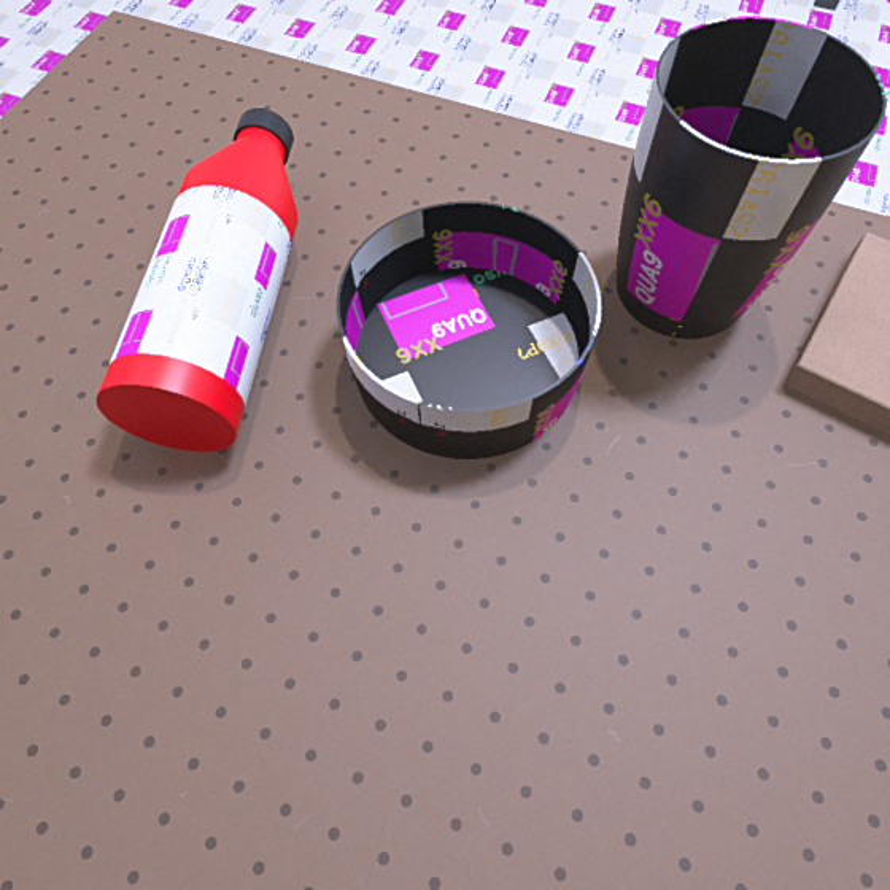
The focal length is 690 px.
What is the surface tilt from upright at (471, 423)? Approximately 1 deg
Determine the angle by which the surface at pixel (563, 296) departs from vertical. Approximately 4 deg
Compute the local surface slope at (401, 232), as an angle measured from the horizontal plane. Approximately 89 deg
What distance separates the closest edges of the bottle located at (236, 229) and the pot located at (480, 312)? Approximately 36 millimetres
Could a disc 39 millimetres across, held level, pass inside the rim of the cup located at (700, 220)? Yes
